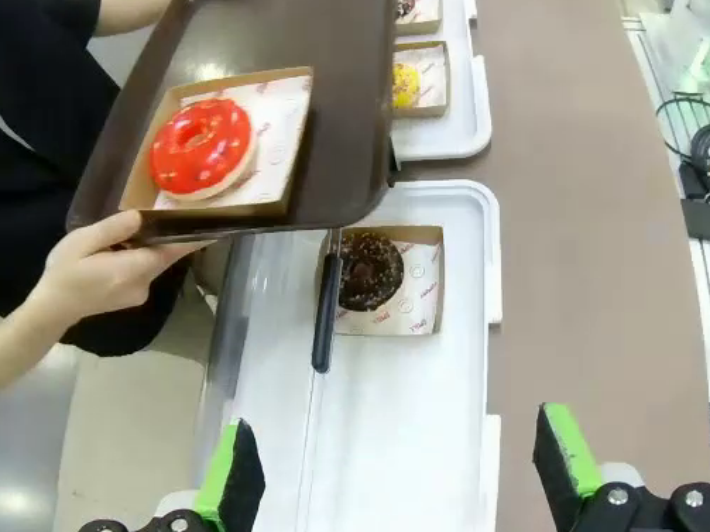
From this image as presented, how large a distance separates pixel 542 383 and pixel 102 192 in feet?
1.60

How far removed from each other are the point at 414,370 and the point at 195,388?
3.839ft

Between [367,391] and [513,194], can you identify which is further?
[513,194]

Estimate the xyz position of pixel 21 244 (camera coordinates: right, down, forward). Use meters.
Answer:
(-0.380, -0.025, 0.499)

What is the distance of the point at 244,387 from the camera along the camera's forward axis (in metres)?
0.57

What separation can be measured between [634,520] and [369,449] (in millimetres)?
450

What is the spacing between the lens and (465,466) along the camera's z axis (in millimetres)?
482

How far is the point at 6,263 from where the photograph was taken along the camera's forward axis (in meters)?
0.49

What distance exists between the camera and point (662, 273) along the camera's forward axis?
52.7 cm

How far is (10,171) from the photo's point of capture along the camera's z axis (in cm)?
47.7

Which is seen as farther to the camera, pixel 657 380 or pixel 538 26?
pixel 538 26

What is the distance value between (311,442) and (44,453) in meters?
1.56

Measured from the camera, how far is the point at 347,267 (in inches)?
22.92

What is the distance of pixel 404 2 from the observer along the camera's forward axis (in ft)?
2.51

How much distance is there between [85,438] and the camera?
1533 millimetres

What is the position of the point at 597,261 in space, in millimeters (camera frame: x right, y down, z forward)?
(283, -6, 551)

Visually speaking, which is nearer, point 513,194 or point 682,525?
point 682,525

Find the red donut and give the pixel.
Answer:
(201, 146)
